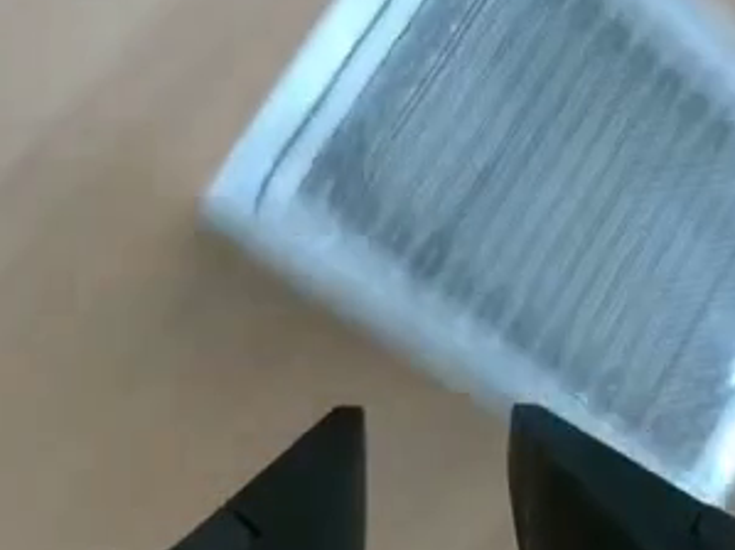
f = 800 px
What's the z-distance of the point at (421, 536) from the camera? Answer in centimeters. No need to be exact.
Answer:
13 cm.
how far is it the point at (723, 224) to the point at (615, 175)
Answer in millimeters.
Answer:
24 mm.
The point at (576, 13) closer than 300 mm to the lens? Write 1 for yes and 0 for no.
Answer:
1
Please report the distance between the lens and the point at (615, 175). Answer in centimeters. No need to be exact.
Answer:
14 cm.
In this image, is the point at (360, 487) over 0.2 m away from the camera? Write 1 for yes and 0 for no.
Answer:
0
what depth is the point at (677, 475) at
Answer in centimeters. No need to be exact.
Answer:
14 cm.
